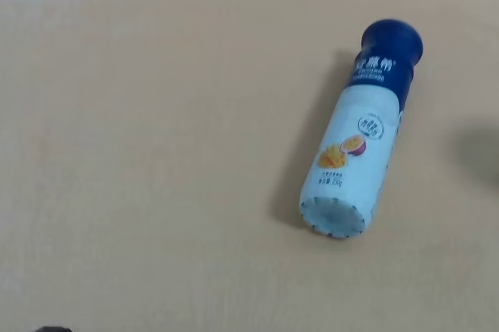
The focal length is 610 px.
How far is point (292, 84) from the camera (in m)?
0.49
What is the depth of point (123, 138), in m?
0.46
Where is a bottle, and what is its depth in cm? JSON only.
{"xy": [343, 184], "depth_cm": 38.4}
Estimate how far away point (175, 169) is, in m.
0.45
